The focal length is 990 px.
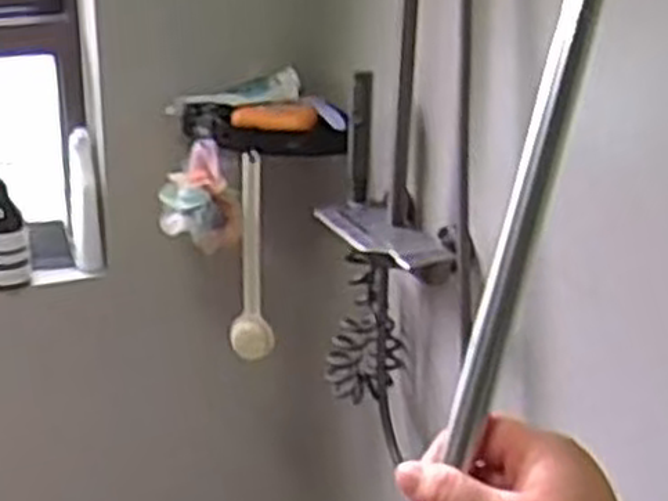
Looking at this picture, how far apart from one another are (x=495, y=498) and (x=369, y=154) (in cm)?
93.7

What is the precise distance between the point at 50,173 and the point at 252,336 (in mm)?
433

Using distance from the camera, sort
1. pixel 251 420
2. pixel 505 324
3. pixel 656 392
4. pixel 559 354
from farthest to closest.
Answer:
pixel 251 420 → pixel 559 354 → pixel 656 392 → pixel 505 324

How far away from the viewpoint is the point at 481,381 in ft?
1.614

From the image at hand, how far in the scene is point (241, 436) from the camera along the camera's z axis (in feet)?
6.254

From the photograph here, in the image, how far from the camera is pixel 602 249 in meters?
1.059

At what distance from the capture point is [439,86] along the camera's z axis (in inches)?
48.83

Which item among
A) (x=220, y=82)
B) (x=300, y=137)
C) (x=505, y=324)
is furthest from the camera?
(x=220, y=82)

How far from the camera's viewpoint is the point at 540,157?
51.4 centimetres

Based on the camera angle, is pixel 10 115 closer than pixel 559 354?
No

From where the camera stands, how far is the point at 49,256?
1.625 meters

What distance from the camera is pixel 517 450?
1.565 feet

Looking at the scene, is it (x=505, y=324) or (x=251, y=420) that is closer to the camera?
(x=505, y=324)

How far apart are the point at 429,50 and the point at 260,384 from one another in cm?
85.5

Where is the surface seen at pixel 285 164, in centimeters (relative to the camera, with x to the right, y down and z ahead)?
(-8.7, -15.3, 175.1)

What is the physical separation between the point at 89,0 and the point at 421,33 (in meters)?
0.545

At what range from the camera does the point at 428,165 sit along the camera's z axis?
130.4 centimetres

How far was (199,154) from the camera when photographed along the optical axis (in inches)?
58.71

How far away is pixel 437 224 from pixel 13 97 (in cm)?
74.0

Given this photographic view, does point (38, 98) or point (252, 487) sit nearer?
point (38, 98)

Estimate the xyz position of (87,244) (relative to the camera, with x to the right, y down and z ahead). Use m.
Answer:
(-0.407, -0.010, 1.608)

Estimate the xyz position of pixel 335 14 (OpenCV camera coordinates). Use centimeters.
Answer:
(0.1, -37.2, 156.7)

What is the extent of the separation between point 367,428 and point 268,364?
0.291m
